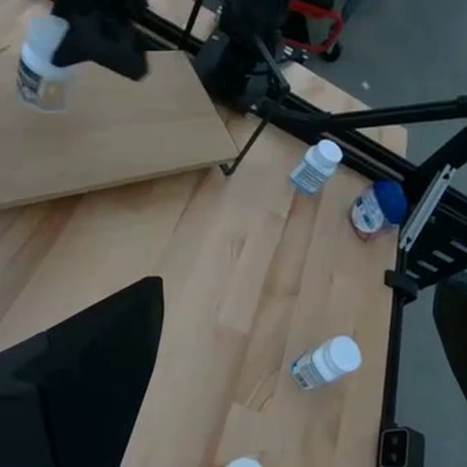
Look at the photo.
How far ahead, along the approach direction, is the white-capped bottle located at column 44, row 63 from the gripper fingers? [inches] The fingertips would draw level with the white-capped bottle located at column 44, row 63 after a forward move of 13.6 in.
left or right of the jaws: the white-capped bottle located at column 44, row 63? Horizontally, the white-capped bottle located at column 44, row 63 is offset from the gripper to the left.
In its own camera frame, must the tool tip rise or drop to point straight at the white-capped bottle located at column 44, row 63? Aiming the end effector at the white-capped bottle located at column 44, row 63 requires, in the camera image, a move up.
